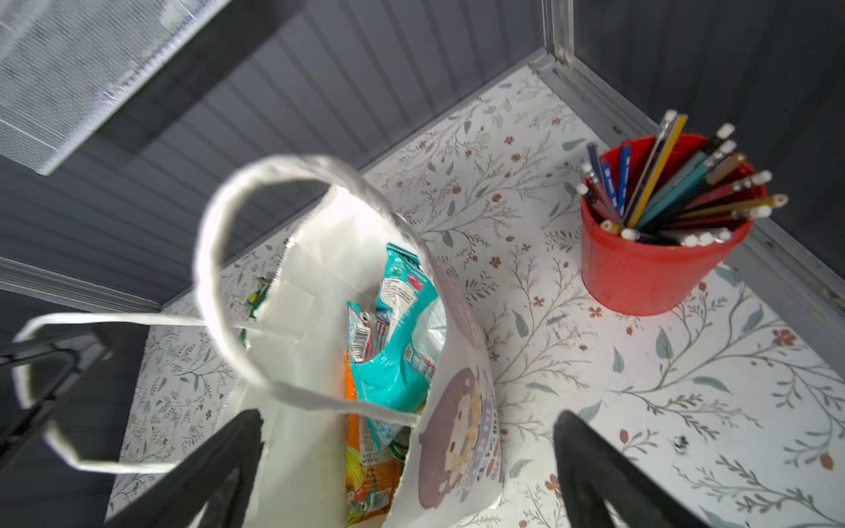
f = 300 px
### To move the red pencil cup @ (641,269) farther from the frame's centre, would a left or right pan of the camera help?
left

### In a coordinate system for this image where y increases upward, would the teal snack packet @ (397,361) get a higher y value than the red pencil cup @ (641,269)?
no

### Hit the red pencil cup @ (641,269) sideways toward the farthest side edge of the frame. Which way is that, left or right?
left

